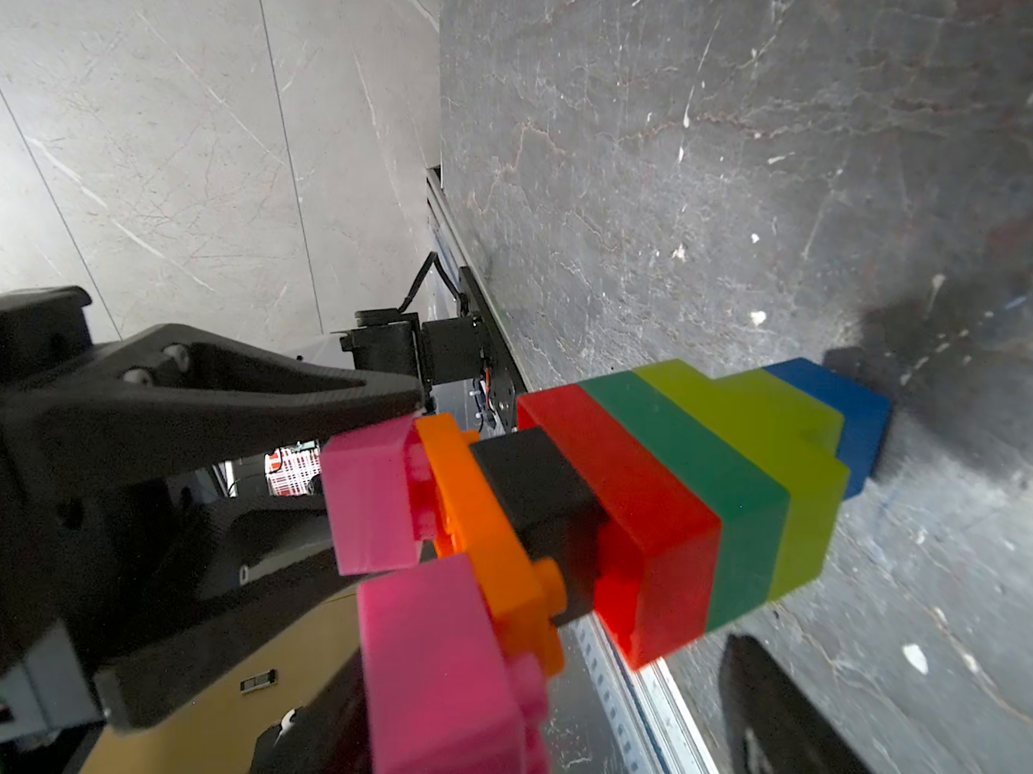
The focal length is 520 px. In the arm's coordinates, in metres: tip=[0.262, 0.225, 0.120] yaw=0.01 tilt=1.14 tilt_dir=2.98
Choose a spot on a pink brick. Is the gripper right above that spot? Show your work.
Pink brick: at (455, 704)
Going straight down, the gripper lands at: (957, 504)
Gap right in the picture ≈ 0.007 m (as if seen from straight overhead; perspective puts the point's pixel left of the landing spot)
Gap up in the picture ≈ 0.008 m (as if seen from straight overhead; perspective puts the point's pixel below the landing spot)
Picture right, in the arm's axes = (cos(yaw), sin(yaw)) = (cos(0.01), sin(0.01)) = (1.000, 0.010)
Picture up, in the arm's axes = (-sin(yaw), cos(yaw)) = (-0.010, 1.000)
Move = gap right × picture right + gap up × picture up = 0.007 × (1.000, 0.010) + 0.008 × (-0.010, 1.000) = (0.007, 0.008) m
New position = tip + move = (0.262, 0.225) + (0.007, 0.008) = (0.269, 0.233) m
Length of the move = √(0.007² + 0.008²) = 0.011 m
Lined up (within 0.02 m)? 0.011 < 0.02, so yes
